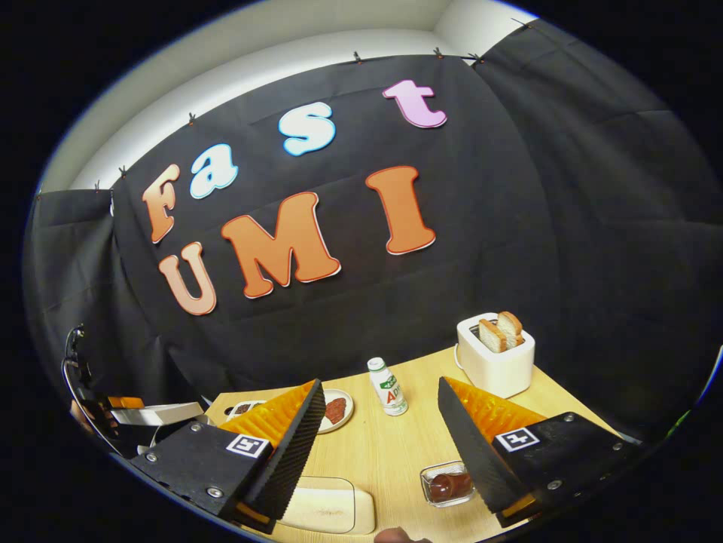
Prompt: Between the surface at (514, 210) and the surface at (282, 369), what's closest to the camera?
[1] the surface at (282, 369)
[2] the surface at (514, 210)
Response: 2

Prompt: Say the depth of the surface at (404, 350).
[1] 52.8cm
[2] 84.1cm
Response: 2

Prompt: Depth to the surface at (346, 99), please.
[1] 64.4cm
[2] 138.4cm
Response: 1

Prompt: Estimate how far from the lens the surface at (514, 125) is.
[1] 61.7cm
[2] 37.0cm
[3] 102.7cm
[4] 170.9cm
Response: 1

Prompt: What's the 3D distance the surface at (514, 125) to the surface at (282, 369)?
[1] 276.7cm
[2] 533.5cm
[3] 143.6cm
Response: 3

